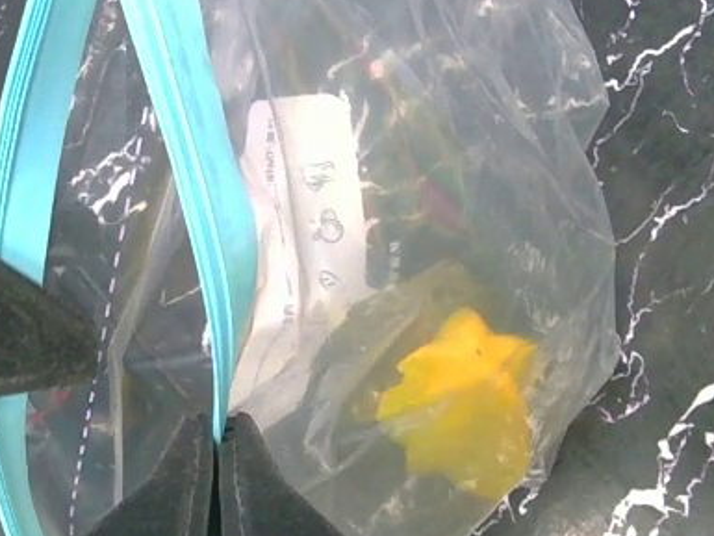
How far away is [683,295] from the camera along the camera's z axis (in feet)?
1.161

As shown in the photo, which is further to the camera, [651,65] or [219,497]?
[651,65]

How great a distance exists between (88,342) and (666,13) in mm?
314

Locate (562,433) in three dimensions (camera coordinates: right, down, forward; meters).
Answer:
(0.087, 0.072, 0.363)

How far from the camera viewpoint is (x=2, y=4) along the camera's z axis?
58.1cm

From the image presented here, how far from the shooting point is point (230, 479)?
4.15 inches

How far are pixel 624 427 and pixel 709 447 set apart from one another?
32 millimetres

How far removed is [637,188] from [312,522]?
1.015 feet

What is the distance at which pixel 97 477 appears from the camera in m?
0.439

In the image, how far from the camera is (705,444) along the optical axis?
34.1 cm

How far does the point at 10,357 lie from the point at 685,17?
1.080 ft

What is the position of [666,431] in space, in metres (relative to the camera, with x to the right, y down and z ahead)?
(0.124, 0.067, 0.347)

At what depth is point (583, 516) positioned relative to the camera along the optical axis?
1.162ft

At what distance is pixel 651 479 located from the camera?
0.346 meters

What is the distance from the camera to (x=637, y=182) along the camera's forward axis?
369 mm

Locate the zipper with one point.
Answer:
[180,114]

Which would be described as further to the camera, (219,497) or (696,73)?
(696,73)
